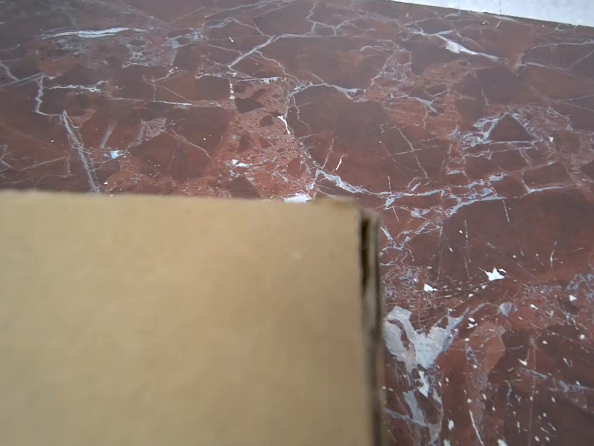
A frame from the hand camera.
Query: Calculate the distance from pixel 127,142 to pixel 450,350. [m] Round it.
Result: Straight line: 0.32 metres.
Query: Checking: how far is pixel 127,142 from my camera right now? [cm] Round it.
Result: Pixel 127,142 sits about 30 centimetres away.
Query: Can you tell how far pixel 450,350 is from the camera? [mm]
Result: Approximately 179 millimetres.
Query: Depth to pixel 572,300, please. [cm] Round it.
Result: About 19 centimetres.
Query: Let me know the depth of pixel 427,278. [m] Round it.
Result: The camera is 0.21 metres from pixel 427,278.
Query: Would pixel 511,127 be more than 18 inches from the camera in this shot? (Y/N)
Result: N
